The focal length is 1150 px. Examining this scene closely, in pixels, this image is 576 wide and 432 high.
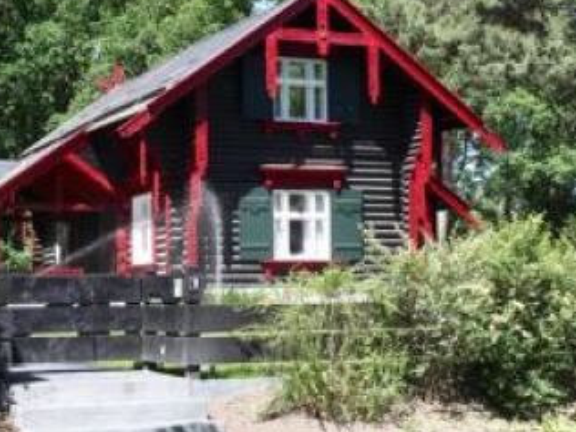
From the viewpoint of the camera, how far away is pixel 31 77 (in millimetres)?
44159

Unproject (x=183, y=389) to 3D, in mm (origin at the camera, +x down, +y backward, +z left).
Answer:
(1933, -12879, 1171)

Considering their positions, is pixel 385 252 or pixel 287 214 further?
pixel 287 214

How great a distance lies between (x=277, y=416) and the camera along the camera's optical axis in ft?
40.9

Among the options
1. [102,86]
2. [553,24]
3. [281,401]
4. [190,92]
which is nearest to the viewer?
[281,401]

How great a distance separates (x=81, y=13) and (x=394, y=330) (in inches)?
1350

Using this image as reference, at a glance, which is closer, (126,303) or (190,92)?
(126,303)

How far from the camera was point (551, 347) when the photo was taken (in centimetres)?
1360

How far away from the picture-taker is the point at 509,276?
44.3 feet

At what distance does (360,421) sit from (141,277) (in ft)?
10.6

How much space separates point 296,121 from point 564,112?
76.4 ft

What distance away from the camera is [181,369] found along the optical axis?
48.0 feet

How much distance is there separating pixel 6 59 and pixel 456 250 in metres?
35.2

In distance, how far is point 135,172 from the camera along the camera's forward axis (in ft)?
82.1

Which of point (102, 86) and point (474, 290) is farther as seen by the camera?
point (102, 86)

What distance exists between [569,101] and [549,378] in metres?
31.3

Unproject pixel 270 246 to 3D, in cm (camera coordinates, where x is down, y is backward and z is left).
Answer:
(62, -2300, 35)

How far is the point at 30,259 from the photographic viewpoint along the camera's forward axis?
118ft

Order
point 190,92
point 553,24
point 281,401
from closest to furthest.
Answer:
1. point 281,401
2. point 190,92
3. point 553,24

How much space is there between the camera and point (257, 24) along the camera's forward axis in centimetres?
2259

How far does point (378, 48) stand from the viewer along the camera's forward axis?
77.3 ft

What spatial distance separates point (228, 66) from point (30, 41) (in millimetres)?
22938

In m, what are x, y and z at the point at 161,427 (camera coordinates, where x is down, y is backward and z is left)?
(2.13, -11.65, 1.28)
